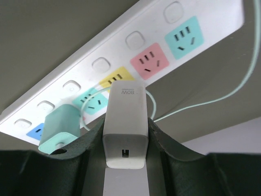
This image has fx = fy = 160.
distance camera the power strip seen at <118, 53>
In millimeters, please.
approx. 159 millimeters
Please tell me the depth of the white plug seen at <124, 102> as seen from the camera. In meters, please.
approx. 0.13 meters
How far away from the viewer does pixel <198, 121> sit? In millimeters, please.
approx. 329 millimeters
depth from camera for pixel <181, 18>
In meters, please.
approx. 0.15 meters
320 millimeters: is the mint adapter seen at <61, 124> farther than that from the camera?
no
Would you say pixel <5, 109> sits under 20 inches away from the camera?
yes
